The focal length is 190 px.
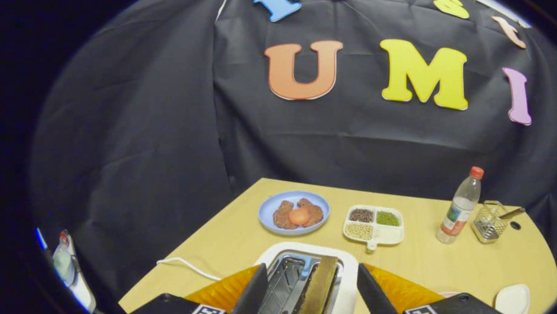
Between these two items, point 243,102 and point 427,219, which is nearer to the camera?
point 427,219

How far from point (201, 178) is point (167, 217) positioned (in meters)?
0.249

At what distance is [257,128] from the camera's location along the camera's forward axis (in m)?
0.824

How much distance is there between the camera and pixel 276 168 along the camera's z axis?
0.875 m

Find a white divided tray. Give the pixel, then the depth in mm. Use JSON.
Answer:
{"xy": [374, 225], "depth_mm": 423}

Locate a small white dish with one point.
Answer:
(513,301)

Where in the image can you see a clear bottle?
[460,205]

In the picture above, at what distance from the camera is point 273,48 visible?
73.0 centimetres

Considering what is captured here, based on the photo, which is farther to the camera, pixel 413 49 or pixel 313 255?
pixel 413 49

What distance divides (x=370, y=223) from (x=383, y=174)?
0.326 meters

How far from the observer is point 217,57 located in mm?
764

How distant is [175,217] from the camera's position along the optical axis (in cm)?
70.0

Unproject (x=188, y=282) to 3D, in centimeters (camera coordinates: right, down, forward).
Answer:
(-21.4, 28.2, 29.2)

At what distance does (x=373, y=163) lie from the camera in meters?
0.693

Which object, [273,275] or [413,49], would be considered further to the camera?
[413,49]

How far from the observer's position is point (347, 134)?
28.08 inches

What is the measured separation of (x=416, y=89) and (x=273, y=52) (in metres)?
0.607

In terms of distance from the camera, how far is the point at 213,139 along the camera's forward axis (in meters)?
0.848

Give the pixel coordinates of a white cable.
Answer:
(188, 264)

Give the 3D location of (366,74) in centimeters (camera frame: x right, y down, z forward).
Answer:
(31.1, -37.7, 62.6)

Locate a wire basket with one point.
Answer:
(490, 221)

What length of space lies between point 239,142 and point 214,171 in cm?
18.6

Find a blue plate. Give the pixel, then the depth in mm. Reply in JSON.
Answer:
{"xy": [272, 203], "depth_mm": 580}
